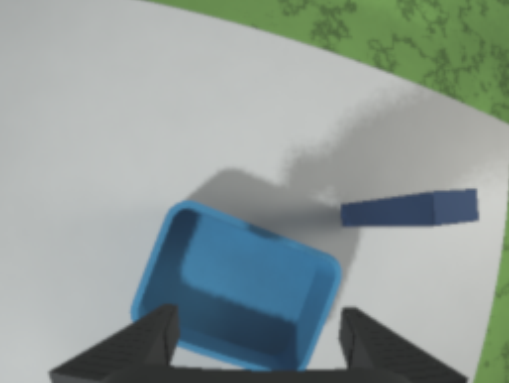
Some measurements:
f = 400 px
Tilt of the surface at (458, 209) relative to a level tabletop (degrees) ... 0
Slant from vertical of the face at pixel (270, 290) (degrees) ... 90
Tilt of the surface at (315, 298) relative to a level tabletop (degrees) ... 88
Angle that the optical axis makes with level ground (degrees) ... 78
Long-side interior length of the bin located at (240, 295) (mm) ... 94
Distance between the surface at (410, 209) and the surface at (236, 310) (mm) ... 120
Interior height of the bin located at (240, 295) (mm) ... 32
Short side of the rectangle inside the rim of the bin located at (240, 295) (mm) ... 67
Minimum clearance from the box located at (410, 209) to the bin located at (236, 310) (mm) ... 25
